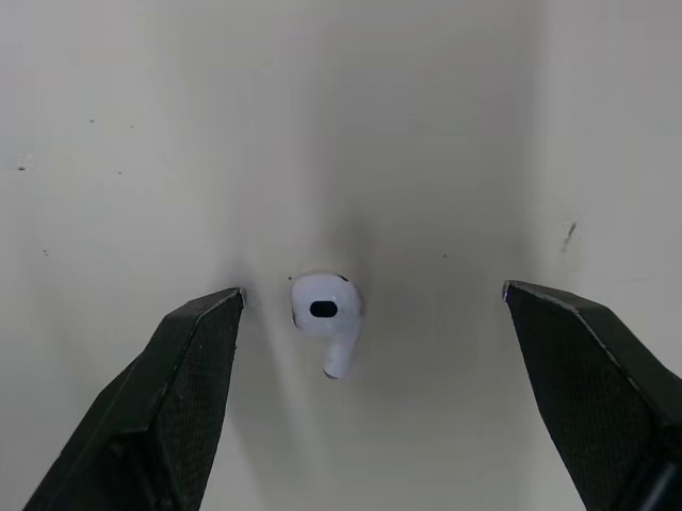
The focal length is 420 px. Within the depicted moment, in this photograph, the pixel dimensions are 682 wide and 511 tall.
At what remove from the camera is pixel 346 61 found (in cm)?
8.6

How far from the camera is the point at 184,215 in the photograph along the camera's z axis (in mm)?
98

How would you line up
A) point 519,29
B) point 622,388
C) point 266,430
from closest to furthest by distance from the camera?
point 622,388
point 519,29
point 266,430

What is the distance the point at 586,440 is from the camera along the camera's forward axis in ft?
0.230

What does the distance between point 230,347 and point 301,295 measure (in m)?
0.021

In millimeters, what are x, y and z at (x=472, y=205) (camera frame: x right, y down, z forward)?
(31, -12, 98)

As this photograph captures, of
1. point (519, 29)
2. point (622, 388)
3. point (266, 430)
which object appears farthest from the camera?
point (266, 430)

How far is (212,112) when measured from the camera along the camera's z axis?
0.294ft

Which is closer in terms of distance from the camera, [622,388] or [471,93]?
[622,388]

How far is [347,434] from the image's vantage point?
12.0 centimetres

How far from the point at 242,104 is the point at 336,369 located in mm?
69

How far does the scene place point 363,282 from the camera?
0.103m

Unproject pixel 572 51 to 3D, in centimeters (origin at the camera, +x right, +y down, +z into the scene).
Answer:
(4.9, -4.4, 8.8)

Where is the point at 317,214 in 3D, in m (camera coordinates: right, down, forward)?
(-0.006, -0.010, 0.098)

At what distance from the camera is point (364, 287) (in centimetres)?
10.3

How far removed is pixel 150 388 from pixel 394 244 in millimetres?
61

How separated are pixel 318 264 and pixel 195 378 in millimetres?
41

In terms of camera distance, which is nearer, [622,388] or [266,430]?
[622,388]

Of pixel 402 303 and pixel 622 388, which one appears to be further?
pixel 402 303

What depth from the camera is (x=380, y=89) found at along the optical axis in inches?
3.49

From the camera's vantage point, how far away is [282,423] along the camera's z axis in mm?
117

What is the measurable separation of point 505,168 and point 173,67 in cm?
7.6
